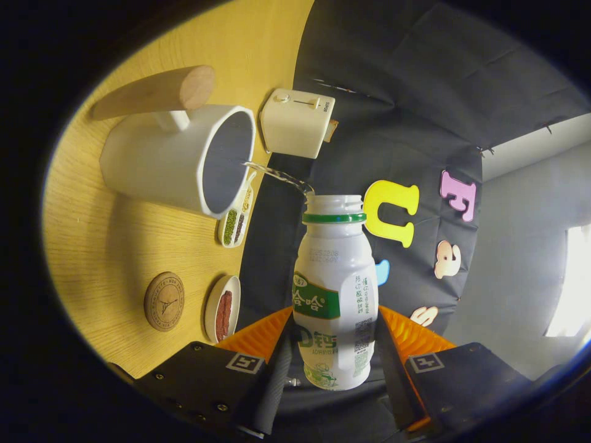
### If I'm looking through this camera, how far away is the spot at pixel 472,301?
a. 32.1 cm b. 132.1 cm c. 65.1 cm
b.

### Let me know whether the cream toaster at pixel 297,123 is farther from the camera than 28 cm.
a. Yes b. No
a.

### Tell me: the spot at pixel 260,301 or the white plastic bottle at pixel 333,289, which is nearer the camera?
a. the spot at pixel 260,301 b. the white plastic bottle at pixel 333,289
b.

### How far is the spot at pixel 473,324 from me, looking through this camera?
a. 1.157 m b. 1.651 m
a.

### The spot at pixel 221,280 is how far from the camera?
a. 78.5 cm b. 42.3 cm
b.

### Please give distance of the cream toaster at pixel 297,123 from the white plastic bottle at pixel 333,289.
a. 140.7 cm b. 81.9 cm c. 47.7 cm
c.

